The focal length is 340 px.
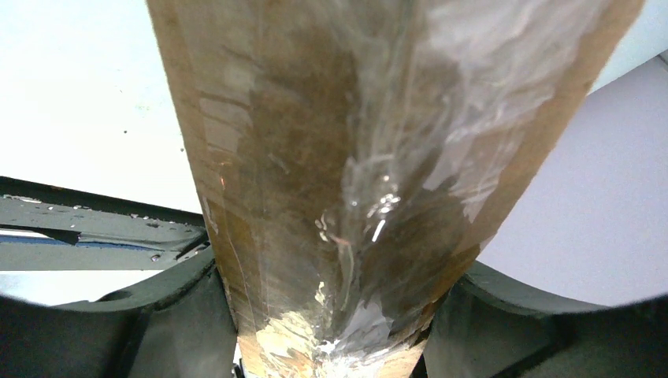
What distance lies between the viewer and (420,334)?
0.105 meters

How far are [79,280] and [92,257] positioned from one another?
0.216ft

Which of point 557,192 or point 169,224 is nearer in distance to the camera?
point 169,224

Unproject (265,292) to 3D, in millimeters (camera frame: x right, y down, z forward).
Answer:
(-18, 26, 87)

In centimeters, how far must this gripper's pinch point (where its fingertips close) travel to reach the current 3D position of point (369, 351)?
5.9

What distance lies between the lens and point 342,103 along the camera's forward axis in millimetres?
51

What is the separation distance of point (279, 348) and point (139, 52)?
0.190m

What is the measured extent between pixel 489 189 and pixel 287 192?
39mm

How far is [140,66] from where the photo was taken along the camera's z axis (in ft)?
0.683

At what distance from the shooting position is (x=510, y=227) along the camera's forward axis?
657 millimetres

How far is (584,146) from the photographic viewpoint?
633 millimetres

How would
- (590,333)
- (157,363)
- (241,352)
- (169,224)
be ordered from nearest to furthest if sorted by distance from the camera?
(590,333) → (157,363) → (241,352) → (169,224)

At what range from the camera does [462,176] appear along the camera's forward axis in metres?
0.061

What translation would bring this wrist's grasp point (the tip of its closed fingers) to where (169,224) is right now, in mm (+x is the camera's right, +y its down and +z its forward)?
(-187, 21, 234)

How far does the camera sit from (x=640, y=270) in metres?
0.564

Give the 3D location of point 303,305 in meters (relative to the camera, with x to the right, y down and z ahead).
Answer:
(-0.008, 0.029, 0.085)

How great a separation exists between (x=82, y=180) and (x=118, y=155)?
0.133 ft

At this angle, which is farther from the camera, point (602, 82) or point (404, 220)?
point (602, 82)

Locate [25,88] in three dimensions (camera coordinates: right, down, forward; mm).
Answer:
(-177, -58, 191)

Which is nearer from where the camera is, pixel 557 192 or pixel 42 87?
pixel 42 87

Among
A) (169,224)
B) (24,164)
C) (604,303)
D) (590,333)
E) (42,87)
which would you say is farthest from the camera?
(604,303)

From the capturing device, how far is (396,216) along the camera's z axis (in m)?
0.064

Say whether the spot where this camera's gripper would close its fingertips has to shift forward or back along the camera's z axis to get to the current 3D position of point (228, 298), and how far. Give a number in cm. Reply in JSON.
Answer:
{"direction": "back", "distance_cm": 4.6}

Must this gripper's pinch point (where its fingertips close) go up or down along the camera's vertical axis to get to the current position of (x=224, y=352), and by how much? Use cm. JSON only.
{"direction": "down", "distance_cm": 3.3}

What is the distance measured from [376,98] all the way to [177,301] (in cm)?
6.2

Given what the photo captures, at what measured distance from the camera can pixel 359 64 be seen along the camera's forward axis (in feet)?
0.156

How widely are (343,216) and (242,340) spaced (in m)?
0.082
